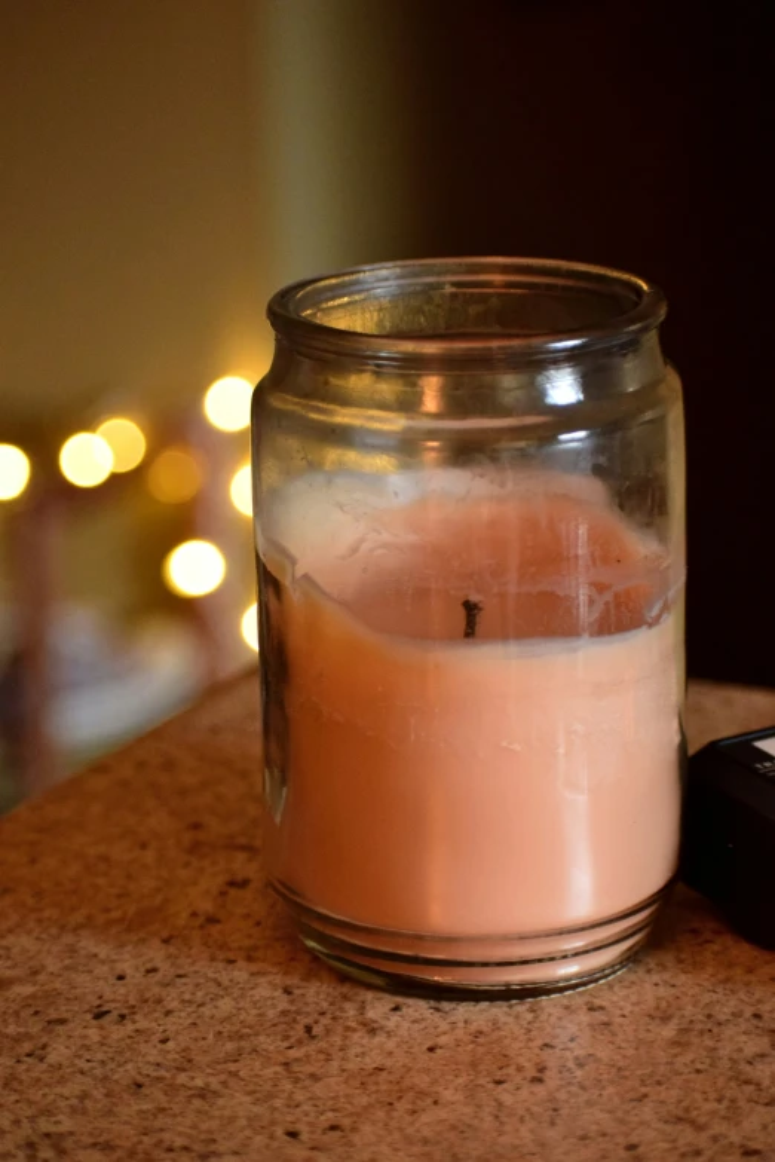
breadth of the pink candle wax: 8 cm
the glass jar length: 14 cm
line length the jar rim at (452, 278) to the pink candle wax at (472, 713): 11 cm
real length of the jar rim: 8 cm
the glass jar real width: 8 cm
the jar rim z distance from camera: 49 cm
